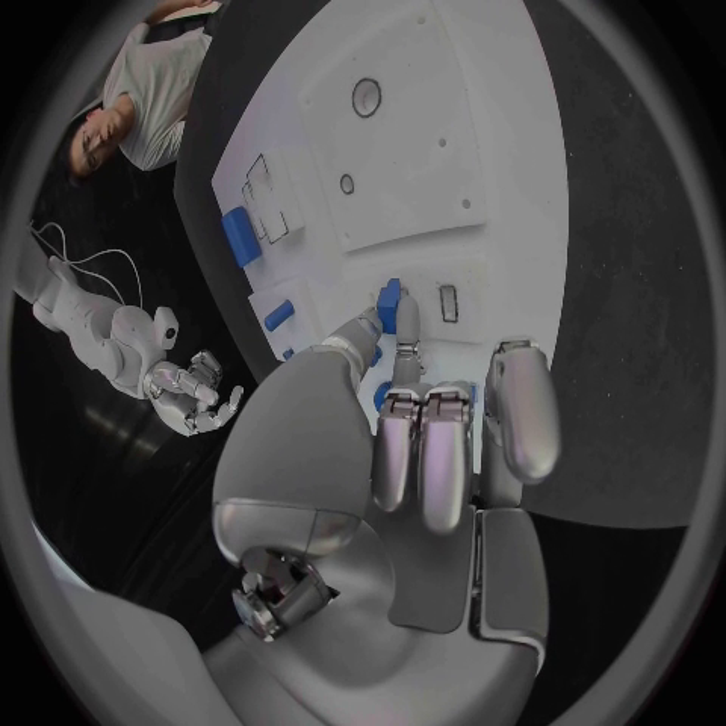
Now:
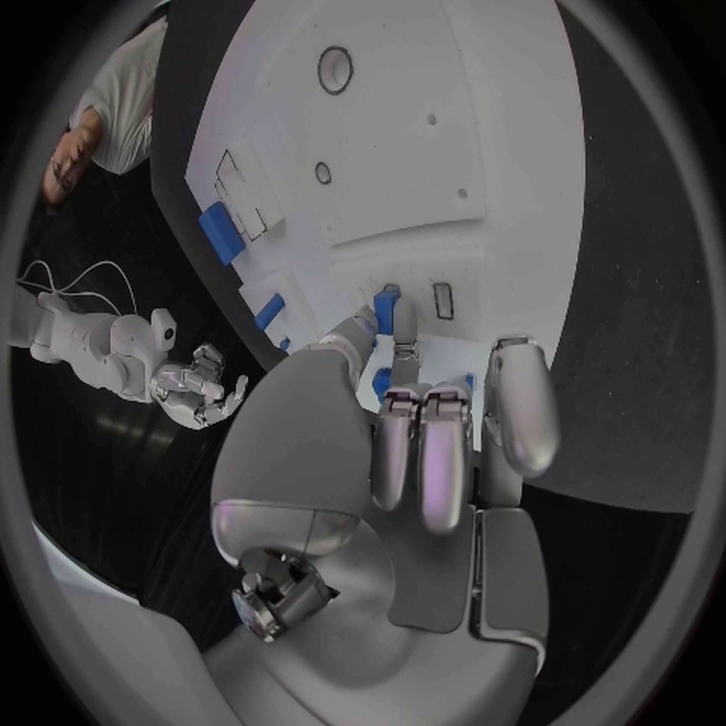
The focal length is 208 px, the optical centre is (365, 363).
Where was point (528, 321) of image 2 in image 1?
[526, 322]
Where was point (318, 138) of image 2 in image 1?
[346, 153]
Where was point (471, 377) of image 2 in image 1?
[472, 385]
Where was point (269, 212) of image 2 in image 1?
[292, 217]
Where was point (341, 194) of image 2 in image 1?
[361, 203]
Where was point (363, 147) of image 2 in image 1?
[385, 163]
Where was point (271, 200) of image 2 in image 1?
[294, 207]
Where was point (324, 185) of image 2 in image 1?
[347, 194]
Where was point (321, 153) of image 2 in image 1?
[347, 166]
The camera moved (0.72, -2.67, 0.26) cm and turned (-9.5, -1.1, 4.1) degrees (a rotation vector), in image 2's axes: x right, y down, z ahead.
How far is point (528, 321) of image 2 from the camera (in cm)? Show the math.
Match in image 1: (526, 322)
Lens distortion: too large to triangulate
Estimated depth ≈ 10.1 cm
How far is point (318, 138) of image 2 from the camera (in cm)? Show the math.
Match in image 1: (346, 153)
Lens distortion: too large to triangulate
Estimated depth ≈ 9.1 cm
